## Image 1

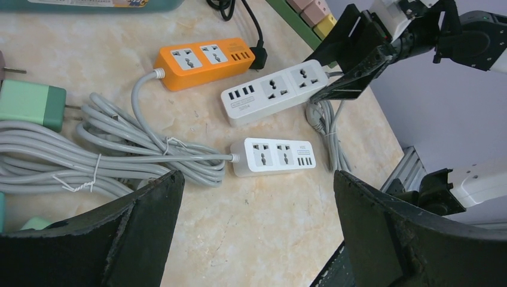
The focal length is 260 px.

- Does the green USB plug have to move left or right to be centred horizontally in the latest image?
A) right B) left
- A) right
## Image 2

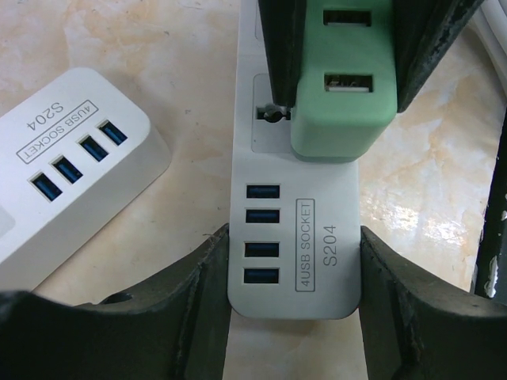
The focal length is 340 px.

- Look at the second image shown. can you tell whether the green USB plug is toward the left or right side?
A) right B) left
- A) right
